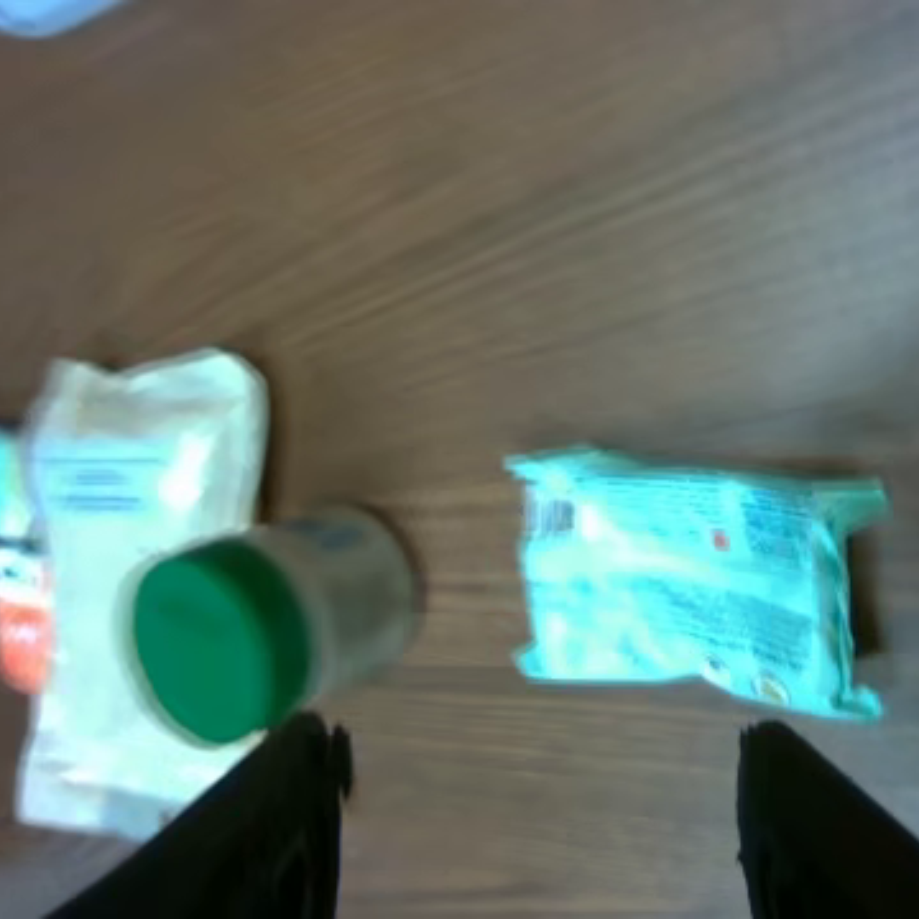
nearest to tool tip (the green cap vs the teal pack seen at [682, 560]) ... The teal pack.
